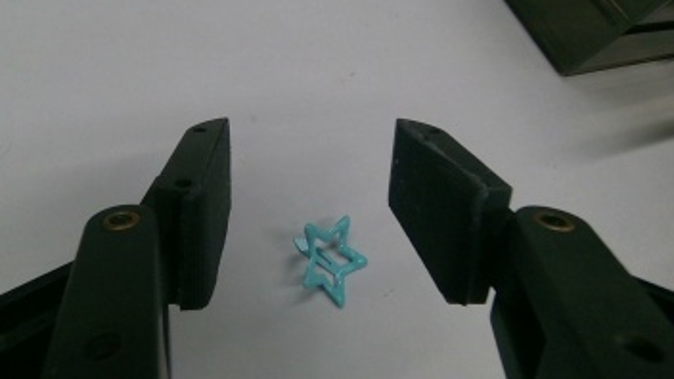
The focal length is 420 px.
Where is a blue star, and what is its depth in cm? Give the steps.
Pixel: (318, 257)
Edges: (326, 230), (342, 307)
Size in pixels = sqrt((342 - 326)^2 + (307 - 230)^2) = 79 px
True size: about 2.5 cm
Depth = focal length * true size / size in pixels = 420 * 2.5 / 79 = 13.3 cm
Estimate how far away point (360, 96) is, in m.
0.183
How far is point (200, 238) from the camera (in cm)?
7.7
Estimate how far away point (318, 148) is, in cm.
16.4
